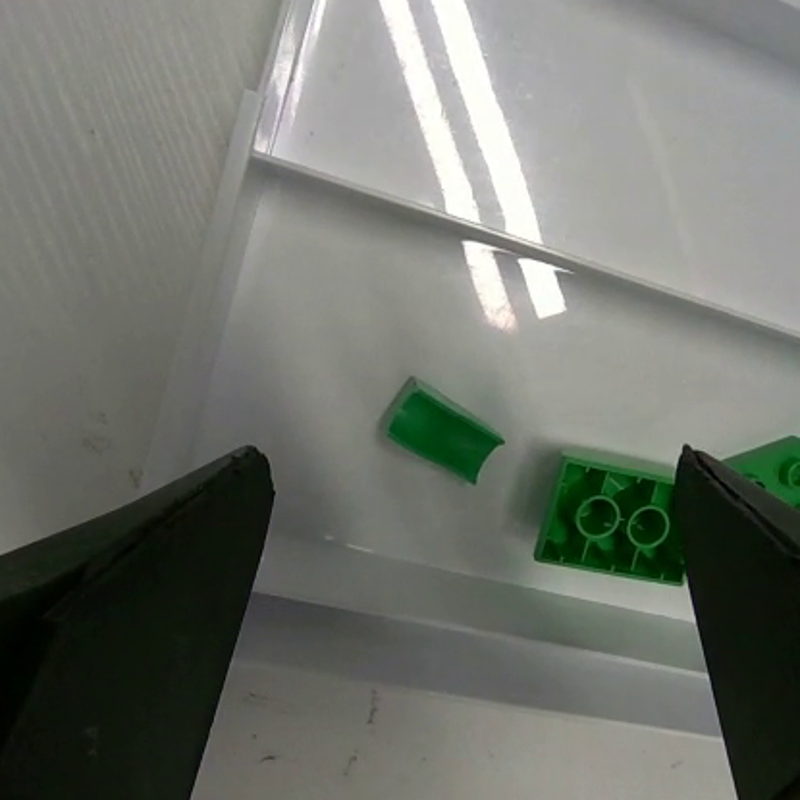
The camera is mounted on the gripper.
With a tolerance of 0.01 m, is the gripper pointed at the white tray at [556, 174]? no
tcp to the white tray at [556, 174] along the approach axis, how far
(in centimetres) 10.4
